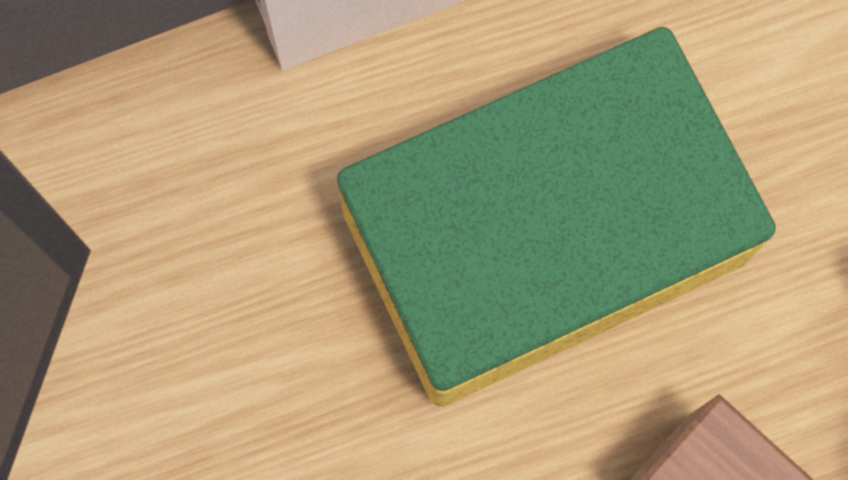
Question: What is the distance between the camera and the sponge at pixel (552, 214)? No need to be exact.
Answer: 420 mm

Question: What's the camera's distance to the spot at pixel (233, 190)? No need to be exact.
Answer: 464 mm

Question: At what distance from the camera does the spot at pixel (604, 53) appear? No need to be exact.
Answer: 431 mm

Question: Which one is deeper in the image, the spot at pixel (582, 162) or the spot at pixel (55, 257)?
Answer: the spot at pixel (582, 162)

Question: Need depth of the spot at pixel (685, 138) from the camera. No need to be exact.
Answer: 426 mm

